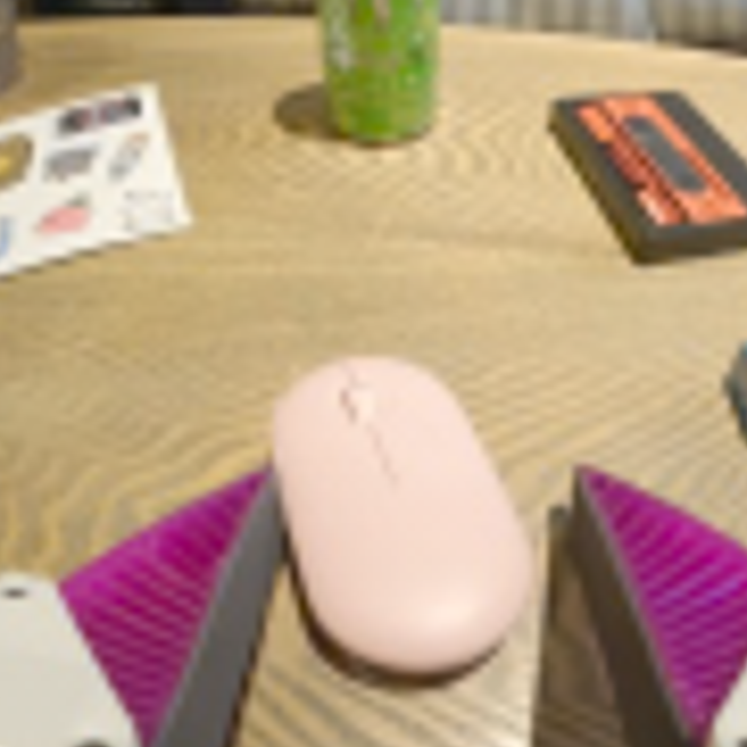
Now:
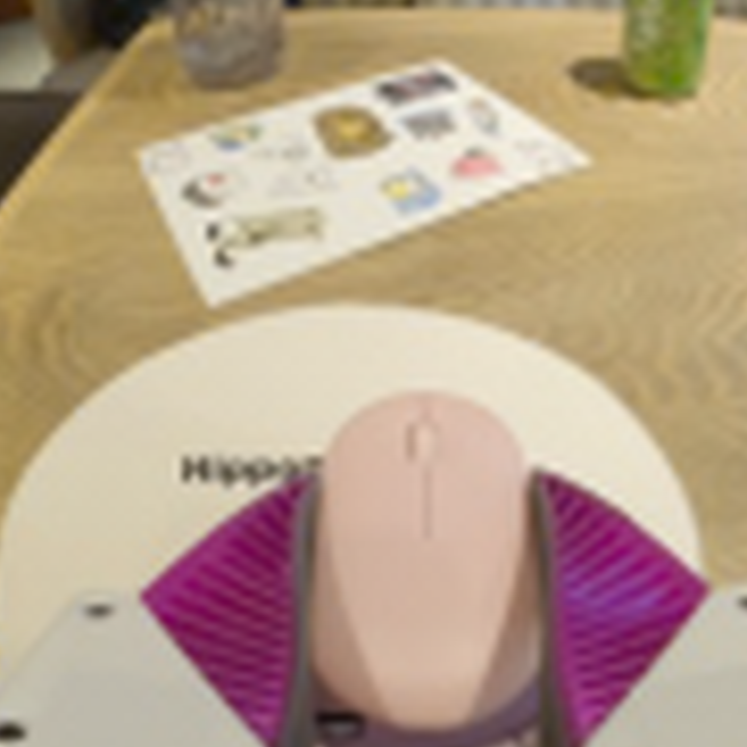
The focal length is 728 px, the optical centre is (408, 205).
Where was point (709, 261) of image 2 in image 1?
[220, 390]
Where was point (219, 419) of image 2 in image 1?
out of view
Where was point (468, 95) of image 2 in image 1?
[138, 128]
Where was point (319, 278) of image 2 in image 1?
out of view
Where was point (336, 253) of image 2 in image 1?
out of view
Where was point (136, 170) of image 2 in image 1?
out of view
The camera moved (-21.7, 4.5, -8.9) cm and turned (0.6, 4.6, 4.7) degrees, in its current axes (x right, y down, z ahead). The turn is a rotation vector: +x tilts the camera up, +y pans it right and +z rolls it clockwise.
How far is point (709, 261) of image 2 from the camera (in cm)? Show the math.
Same point in image 1: (220, 390)
Lens distortion: too large to triangulate
Estimated depth ≈ 31.8 cm
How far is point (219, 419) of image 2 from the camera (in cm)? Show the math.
Same point in image 1: out of view, so can't triangulate
Estimated depth ≈ 25.2 cm
